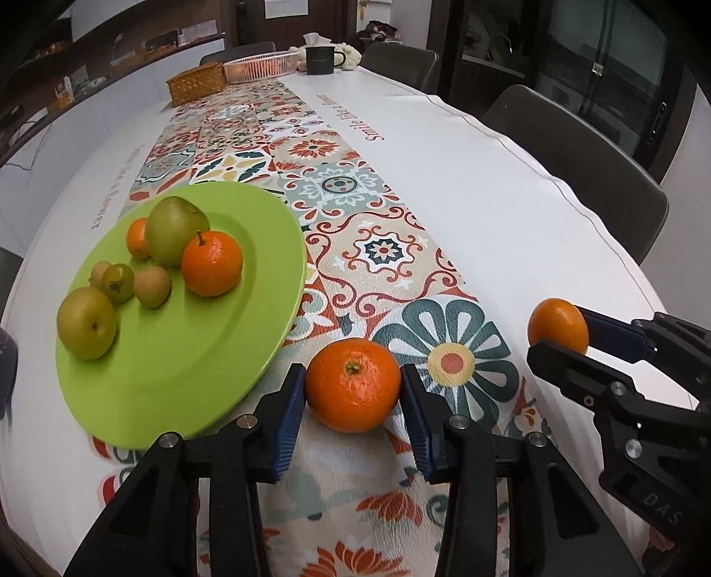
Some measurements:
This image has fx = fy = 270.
Query: What displacement of the green plate located at (186, 391), in camera-frame left/right, up/down and forward/back, would make it coincide with the mandarin located at (353, 384)?
Result: 8.6 cm to the right; 1.5 cm up; 1.6 cm back
Query: Based on the image, is the mandarin less than 5.6 cm across? Answer yes or no.
Result: yes
